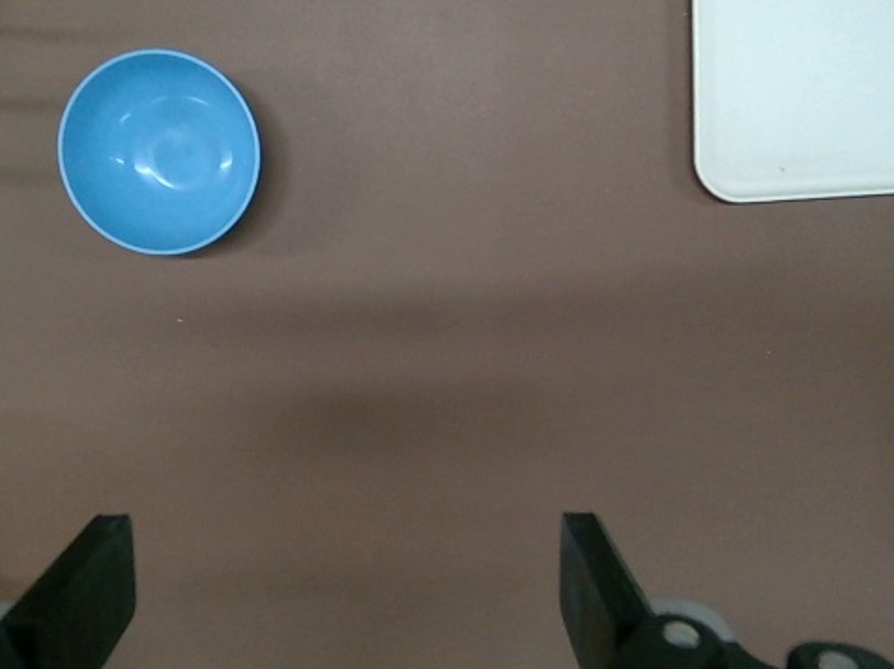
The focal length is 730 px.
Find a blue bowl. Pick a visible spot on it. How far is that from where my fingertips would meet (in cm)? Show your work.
Where the fingertips would meet: pixel (349, 528), depth ≈ 16.4 cm
Blue bowl: pixel (158, 142), depth ≈ 51.2 cm
Forward = object depth - fingertip depth = 51.2 - 16.4 = 34.8 cm
Right of the fingertips ≈ -15.7 cm
Down from the fingertips ≈ -14.1 cm
Distance = √(forward² + right² + down²) = √(34.8² + (-15.7)² + (-14.1)²) = 40.7 cm
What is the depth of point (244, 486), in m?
0.557
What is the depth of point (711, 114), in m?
0.513
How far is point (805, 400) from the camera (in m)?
0.540
